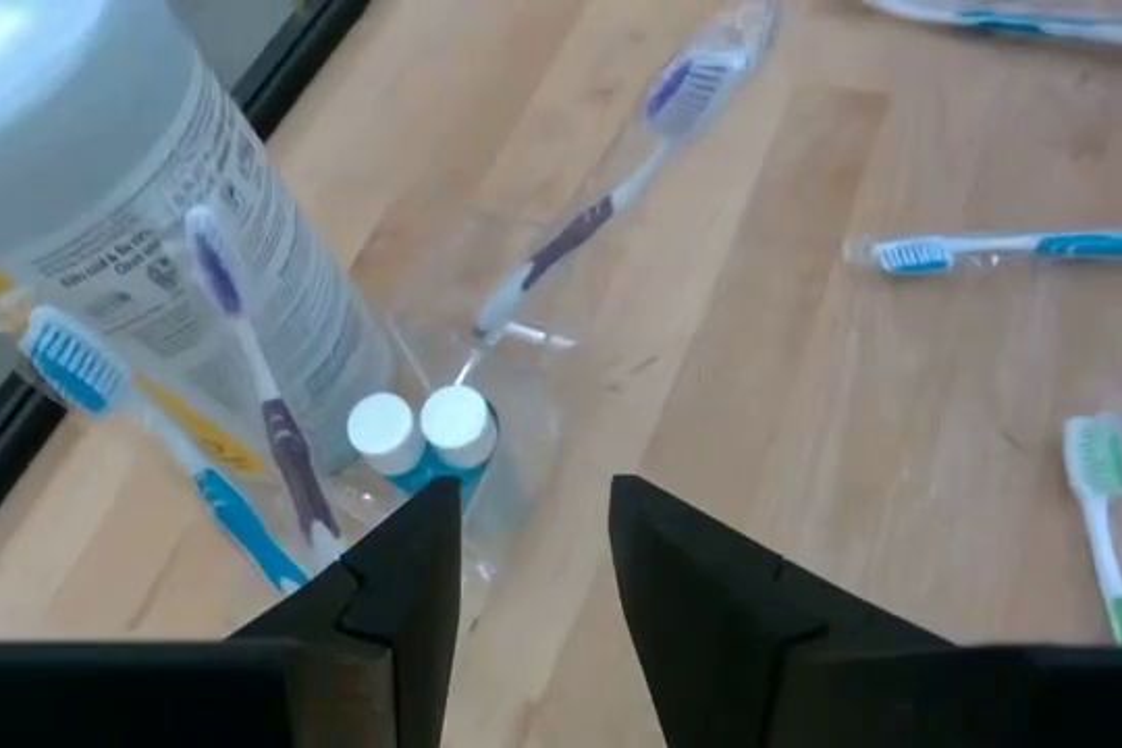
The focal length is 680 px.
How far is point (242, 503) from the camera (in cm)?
21.4
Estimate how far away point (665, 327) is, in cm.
32.0
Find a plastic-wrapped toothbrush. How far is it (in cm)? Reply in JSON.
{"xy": [709, 69], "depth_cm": 16.9}
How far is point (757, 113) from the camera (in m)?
0.363
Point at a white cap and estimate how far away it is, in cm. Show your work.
Pixel: (456, 412)
Edges: (445, 387), (471, 466)
Span in the image = √((471 - 445)² + (466 - 387)²) = 83 px
Physical span ≈ 2.7 cm
Distance = focal length × physical span / span in the image = 680 × 2.7 / 83 = 22.1 cm
